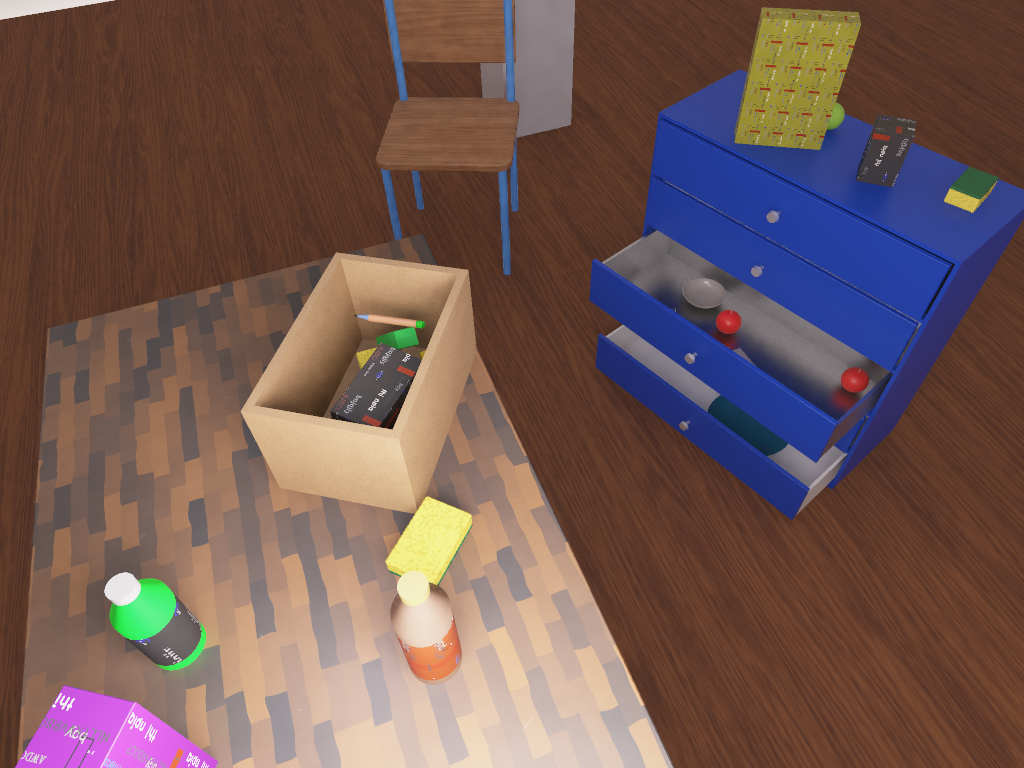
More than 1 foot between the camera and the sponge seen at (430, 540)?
yes
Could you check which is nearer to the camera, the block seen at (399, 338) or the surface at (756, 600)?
the block seen at (399, 338)
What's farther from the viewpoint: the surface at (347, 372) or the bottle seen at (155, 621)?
the surface at (347, 372)
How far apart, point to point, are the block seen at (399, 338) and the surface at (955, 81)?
about 12 feet
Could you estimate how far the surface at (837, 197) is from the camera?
about 5 feet
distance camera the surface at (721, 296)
about 7 feet
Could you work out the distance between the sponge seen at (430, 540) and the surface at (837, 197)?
about 4 feet
